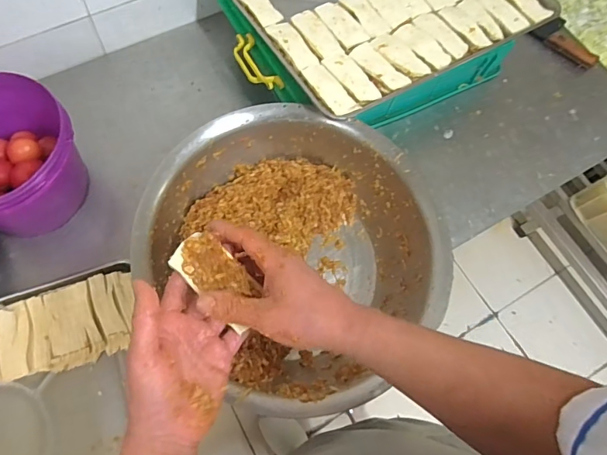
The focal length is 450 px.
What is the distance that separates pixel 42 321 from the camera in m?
0.69

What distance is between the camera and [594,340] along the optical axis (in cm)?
161.3

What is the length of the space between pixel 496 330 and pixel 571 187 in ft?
1.89

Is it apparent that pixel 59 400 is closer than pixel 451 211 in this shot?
Yes

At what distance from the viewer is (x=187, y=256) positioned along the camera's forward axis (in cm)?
45.4

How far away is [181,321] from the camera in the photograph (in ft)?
1.46

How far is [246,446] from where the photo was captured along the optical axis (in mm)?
1376

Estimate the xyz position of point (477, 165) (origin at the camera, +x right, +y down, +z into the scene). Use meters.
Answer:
(0.341, -0.127, 0.918)

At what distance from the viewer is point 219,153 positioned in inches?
30.14

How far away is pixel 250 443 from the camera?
138.1cm

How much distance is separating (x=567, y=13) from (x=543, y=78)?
0.78 metres

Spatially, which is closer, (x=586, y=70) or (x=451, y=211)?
(x=451, y=211)

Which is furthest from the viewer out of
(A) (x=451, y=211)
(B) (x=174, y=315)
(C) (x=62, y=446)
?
(A) (x=451, y=211)

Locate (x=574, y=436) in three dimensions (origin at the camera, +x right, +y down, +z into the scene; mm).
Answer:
(195, 150, 364)

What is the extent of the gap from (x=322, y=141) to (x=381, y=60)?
18.0 cm

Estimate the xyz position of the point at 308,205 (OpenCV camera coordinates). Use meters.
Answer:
(0.007, -0.042, 0.796)

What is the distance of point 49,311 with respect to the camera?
69.0 cm

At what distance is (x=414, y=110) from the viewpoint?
0.95m

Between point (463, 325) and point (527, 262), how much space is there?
380 mm

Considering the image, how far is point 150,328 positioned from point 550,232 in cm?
154.6

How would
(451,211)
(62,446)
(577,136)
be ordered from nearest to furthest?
(62,446), (451,211), (577,136)

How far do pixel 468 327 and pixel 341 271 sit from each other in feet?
2.93

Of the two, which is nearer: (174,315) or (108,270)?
(174,315)
